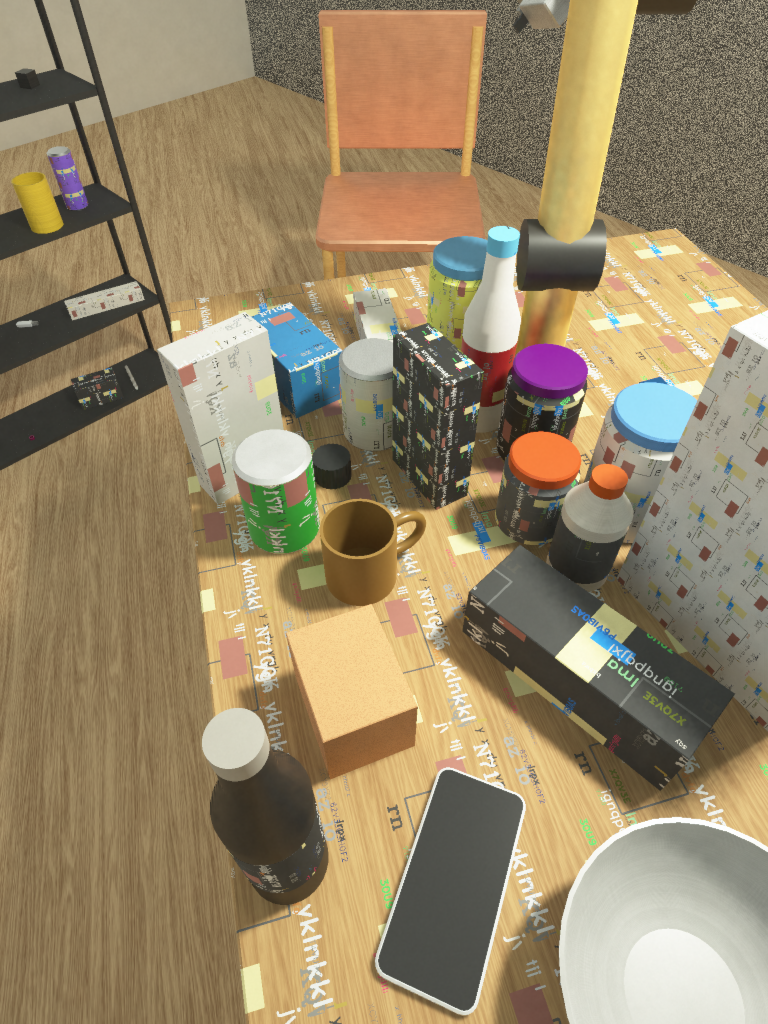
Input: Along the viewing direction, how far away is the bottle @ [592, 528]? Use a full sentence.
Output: Looking through the camera, the bottle @ [592, 528] is about 58 cm away.
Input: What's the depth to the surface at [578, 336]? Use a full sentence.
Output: The surface at [578, 336] has a depth from the camera of 92 cm.
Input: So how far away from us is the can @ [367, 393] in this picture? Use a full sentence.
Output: The scene depth at the can @ [367, 393] is 71 cm.
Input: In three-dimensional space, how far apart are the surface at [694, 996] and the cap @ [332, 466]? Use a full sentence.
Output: The Euclidean distance from the surface at [694, 996] to the cap @ [332, 466] measures 53 cm.
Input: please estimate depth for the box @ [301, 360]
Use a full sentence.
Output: Measured from the camera, the box @ [301, 360] is 77 cm away.
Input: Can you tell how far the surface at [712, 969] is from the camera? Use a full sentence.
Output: The surface at [712, 969] lies at roughly 45 cm from the camera.
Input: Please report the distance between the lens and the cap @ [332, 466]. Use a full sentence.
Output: The distance between the lens and the cap @ [332, 466] is 72 cm.
